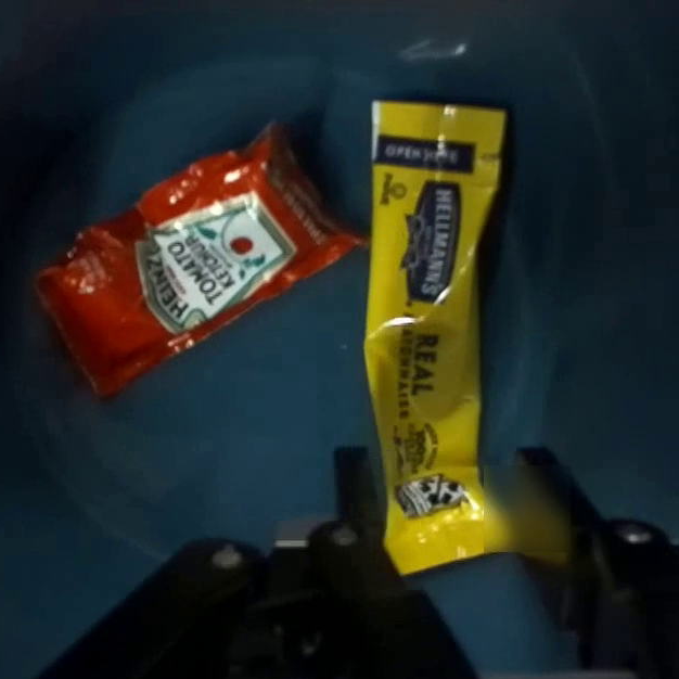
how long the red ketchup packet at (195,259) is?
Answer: Approximately 6.1 centimetres.
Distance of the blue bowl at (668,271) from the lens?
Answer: Approximately 16.0 centimetres.
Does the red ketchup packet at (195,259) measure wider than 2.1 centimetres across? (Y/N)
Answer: Y.
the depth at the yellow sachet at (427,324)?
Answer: Approximately 17.9 centimetres.
